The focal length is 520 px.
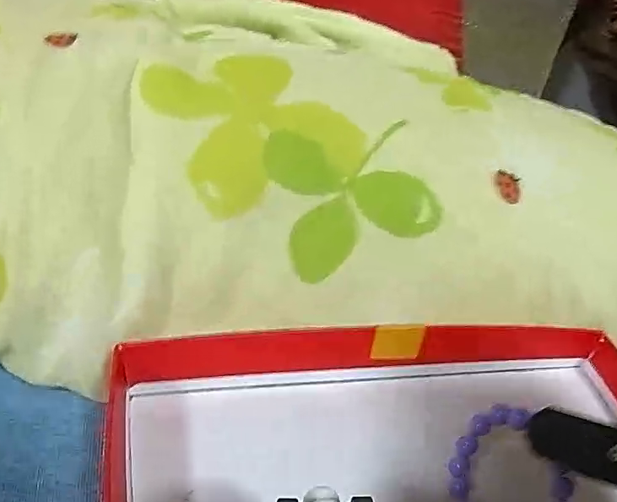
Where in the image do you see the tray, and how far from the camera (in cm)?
(233,444), 19.4 cm

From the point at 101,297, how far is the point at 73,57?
0.130m

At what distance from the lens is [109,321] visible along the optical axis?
8.21 inches

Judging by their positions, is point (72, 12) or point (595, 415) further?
point (72, 12)

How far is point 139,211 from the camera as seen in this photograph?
218mm

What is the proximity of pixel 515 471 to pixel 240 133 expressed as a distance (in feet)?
0.648

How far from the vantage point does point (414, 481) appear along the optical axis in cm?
19.2

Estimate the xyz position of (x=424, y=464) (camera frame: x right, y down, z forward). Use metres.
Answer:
(0.050, 0.088, 0.200)

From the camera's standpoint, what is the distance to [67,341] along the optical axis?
203mm

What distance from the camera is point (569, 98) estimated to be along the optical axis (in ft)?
2.968

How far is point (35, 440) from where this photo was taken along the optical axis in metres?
0.185

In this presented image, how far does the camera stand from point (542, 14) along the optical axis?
2.494 ft

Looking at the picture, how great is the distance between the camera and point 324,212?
241mm

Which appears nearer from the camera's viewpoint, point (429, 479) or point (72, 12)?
point (429, 479)

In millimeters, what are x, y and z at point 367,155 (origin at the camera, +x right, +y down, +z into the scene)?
(28, -47, 249)

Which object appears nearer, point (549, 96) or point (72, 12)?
point (72, 12)

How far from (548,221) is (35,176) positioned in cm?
25.5

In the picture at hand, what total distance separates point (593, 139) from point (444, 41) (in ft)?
1.583
